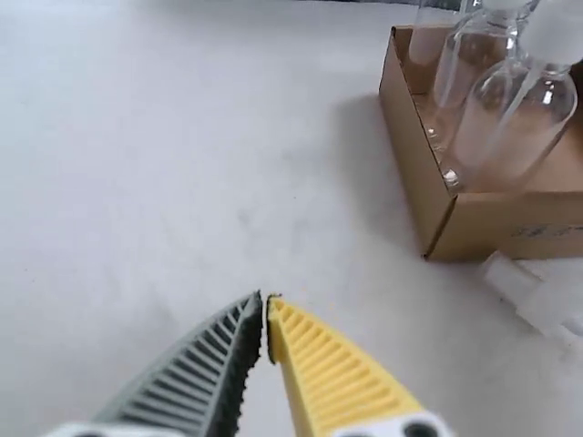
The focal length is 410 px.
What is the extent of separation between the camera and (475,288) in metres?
0.26

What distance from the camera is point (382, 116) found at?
0.36m

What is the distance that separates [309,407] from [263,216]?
21.1 centimetres

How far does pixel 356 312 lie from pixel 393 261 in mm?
45

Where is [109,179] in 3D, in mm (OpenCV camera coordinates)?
(-138, -31, 311)

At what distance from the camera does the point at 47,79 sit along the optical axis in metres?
0.39

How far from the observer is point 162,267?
10.41 inches

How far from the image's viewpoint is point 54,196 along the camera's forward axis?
30.3 cm

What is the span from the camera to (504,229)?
249mm

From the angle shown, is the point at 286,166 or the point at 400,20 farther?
the point at 400,20

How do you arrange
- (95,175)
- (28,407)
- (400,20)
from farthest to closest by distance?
(400,20)
(95,175)
(28,407)

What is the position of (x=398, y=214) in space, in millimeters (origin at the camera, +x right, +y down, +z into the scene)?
(76, -5, 294)

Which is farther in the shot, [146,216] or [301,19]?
[301,19]

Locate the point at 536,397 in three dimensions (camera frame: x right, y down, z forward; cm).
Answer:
(13.1, 9.4, 22.0)

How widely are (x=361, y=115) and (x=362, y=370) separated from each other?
0.974ft

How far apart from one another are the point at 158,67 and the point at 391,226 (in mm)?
273

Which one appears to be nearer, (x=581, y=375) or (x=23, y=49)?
(x=581, y=375)

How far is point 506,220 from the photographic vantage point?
243 mm

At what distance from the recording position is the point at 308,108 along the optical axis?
366 mm

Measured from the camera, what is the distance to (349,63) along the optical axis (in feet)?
1.33

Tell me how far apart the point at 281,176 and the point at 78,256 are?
150 millimetres

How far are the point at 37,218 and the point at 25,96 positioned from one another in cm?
15.3

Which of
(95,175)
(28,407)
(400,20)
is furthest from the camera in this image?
(400,20)
